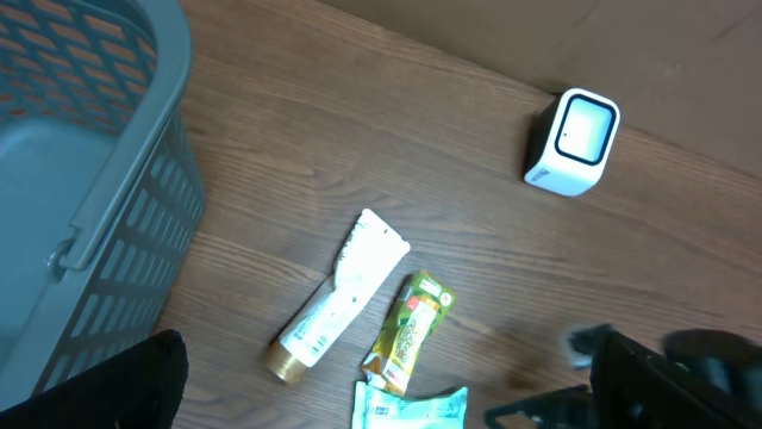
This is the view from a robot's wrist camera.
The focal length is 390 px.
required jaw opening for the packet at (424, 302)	1.9 inches.
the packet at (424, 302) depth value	17.4 inches.
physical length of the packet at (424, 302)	5.3 inches.
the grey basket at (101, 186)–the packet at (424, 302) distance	13.1 inches.
